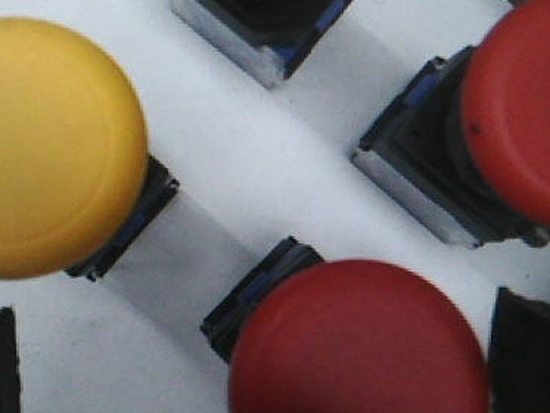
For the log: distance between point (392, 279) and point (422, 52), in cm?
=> 9.8
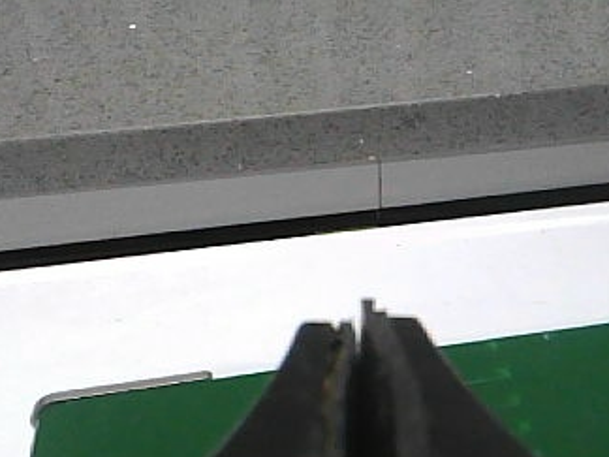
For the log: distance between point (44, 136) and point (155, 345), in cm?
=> 14.3
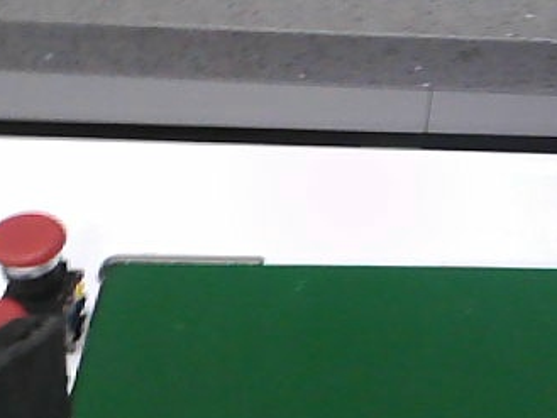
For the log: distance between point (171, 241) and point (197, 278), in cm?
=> 12.1
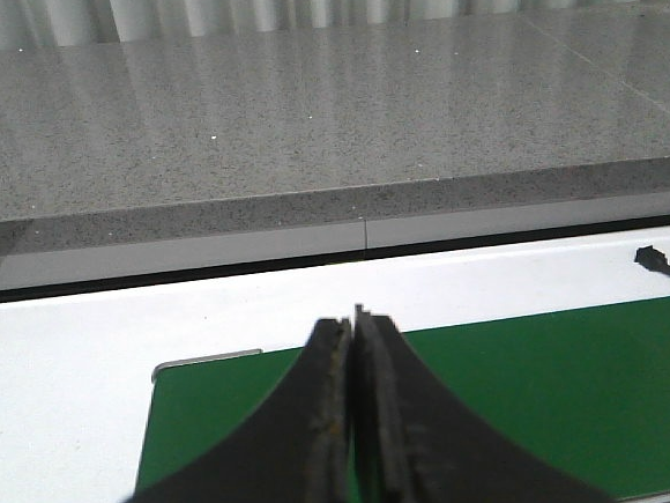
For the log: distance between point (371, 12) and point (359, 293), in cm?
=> 68.6
